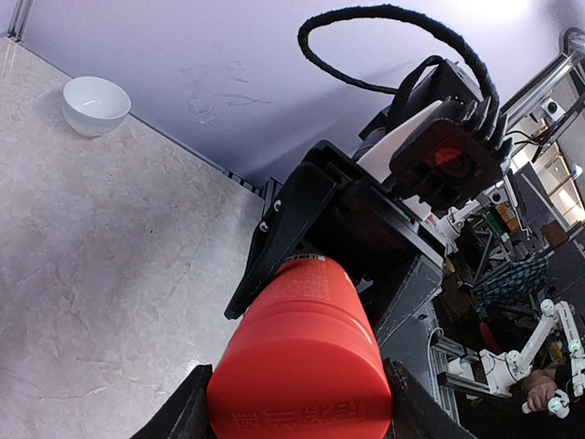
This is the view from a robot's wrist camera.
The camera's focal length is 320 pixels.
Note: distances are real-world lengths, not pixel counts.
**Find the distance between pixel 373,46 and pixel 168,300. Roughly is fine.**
About 55 cm apart.

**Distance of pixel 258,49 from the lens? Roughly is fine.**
Around 55 cm.

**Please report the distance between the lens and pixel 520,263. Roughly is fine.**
Roughly 260 cm.

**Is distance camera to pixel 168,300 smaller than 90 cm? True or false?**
True.

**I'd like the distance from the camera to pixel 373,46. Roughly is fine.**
Approximately 53 cm.

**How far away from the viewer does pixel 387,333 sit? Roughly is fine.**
14 cm.

